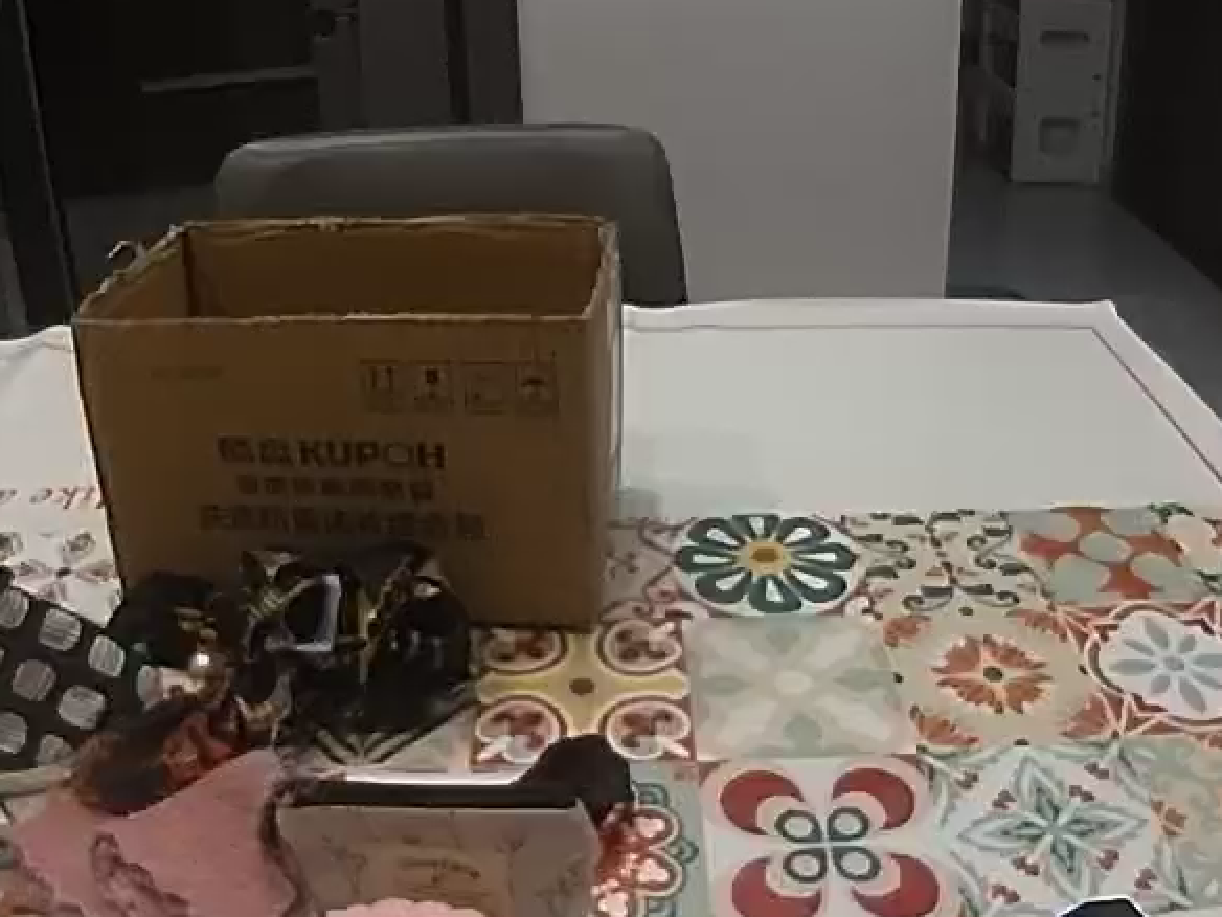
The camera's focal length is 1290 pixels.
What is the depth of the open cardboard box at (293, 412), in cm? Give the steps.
Physical span: about 23.9 cm
Opposite edges: (82, 406), (619, 423)
Span in pixels = sqrt((619 - 82)^2 + (423 - 406)^2) = 537 px
Depth = focal length * physical span / span in pixels = 1290 * 23.9 / 537 = 57.4 cm
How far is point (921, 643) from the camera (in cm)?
56.5
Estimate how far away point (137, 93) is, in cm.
356.2
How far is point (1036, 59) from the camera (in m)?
3.39
